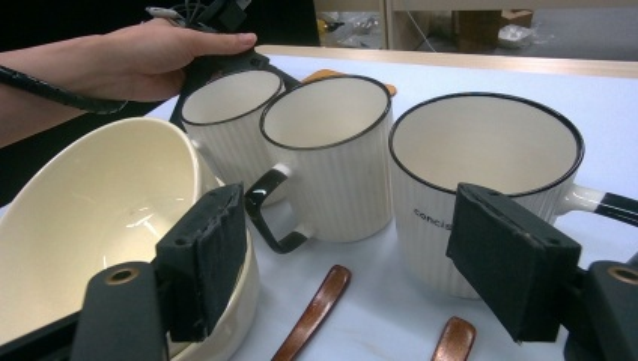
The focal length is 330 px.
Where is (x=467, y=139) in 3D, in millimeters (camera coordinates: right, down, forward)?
(95, -27, 209)

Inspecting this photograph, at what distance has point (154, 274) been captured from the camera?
6.4cm

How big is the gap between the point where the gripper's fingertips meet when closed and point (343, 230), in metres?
0.125

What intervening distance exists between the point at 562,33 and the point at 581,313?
232.8 cm

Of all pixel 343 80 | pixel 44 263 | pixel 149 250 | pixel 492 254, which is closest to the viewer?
pixel 492 254

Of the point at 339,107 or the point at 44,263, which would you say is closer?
the point at 44,263

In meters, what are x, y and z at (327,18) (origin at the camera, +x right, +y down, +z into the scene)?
(0.065, -1.234, 2.477)

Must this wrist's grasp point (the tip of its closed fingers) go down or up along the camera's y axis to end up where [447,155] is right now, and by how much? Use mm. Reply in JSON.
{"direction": "up", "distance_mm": 24}

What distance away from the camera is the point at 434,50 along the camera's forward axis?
6.348 ft

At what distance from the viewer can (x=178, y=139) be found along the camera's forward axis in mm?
165

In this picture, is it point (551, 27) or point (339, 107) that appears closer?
point (339, 107)

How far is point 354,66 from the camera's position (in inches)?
18.59

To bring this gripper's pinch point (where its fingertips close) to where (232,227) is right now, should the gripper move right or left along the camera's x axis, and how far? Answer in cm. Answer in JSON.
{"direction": "left", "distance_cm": 3.1}

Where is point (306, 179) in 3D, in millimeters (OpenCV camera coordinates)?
(-8, -1, 200)

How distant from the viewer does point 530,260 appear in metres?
0.066

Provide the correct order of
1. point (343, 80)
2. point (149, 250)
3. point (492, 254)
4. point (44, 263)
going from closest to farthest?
point (492, 254) < point (44, 263) < point (149, 250) < point (343, 80)

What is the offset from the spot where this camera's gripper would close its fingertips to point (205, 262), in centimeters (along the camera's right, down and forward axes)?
(-3.3, 1.1, -4.4)

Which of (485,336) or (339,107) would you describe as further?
(339,107)

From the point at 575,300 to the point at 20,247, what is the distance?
0.769ft

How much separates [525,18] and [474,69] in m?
1.973

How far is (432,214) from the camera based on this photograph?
158mm

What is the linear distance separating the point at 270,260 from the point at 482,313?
0.148 m

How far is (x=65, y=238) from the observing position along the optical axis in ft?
0.618

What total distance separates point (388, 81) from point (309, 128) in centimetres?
20.8

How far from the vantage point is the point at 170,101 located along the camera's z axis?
1.707 ft

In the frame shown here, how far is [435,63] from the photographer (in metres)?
0.476

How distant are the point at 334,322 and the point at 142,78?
10.19 inches
